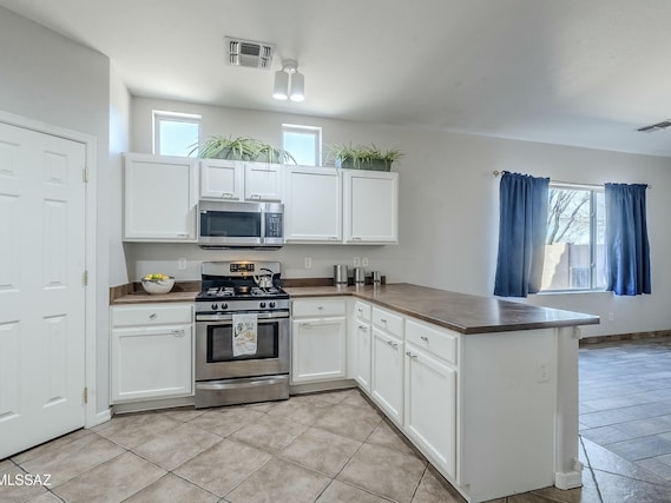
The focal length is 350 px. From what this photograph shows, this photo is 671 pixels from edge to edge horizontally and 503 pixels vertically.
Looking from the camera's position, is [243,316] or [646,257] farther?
[646,257]

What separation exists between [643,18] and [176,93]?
11.8 ft

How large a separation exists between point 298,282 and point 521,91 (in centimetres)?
283

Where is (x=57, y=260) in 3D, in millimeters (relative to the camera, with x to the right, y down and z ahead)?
(-1948, 66, 2370)

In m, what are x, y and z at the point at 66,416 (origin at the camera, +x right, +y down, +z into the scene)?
(-1.92, 1.18, 2.42)

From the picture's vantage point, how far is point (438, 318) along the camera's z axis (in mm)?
1973

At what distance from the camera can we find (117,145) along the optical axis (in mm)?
2910

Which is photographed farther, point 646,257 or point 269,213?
point 646,257

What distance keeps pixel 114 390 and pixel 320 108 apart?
3184 millimetres

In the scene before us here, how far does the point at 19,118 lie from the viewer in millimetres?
2149

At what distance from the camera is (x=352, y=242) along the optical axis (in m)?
3.60

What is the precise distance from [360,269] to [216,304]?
160 centimetres

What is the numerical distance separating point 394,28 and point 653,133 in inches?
162

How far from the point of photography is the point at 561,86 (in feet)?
10.4

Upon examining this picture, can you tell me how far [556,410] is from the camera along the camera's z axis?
1971mm

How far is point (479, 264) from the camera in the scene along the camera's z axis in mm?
4495

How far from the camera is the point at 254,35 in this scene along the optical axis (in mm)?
2406

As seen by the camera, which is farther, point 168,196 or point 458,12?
point 168,196

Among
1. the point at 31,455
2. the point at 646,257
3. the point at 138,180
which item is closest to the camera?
the point at 31,455

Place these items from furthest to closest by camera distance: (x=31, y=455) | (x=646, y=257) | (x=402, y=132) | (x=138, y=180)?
1. (x=646, y=257)
2. (x=402, y=132)
3. (x=138, y=180)
4. (x=31, y=455)

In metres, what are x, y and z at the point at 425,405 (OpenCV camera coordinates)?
(0.54, 0.93, 2.10)

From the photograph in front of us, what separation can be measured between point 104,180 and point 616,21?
12.2 feet

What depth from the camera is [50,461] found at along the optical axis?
2.12 meters
